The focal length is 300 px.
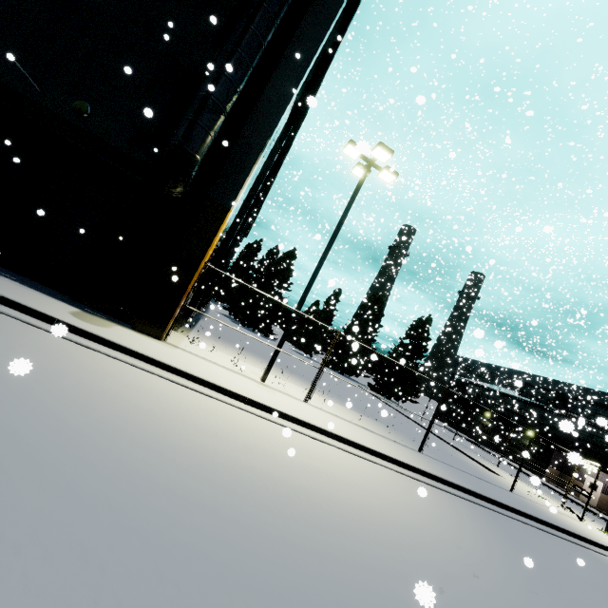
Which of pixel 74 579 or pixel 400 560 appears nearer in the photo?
pixel 74 579

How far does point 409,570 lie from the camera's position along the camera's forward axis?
180 inches

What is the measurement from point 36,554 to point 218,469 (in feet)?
8.45

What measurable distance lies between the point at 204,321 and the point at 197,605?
75.0 feet

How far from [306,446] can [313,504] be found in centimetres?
266

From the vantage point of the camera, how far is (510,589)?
5516mm

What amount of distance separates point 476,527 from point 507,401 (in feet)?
136

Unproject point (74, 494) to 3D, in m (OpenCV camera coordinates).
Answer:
(-2.29, 1.90, 3.04)

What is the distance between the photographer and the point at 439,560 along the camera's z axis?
209 inches

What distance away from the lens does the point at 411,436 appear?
17.5 metres

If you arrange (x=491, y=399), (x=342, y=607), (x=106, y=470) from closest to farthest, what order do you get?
1. (x=342, y=607)
2. (x=106, y=470)
3. (x=491, y=399)

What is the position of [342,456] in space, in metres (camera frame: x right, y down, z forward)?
(1.05, 4.16, 8.29)

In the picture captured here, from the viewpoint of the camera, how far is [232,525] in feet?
12.0

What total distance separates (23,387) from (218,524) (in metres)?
3.47

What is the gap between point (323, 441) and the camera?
8656 mm

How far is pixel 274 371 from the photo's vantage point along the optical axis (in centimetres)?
1622

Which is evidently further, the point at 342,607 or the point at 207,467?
the point at 207,467

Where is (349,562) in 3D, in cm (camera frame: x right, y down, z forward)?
(60, 344, 404)

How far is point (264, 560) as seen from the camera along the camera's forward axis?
3389mm

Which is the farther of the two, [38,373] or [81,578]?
[38,373]

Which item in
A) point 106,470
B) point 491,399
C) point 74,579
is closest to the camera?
point 74,579

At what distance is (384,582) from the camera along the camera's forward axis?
4.00m

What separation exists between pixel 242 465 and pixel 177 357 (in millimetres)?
4744
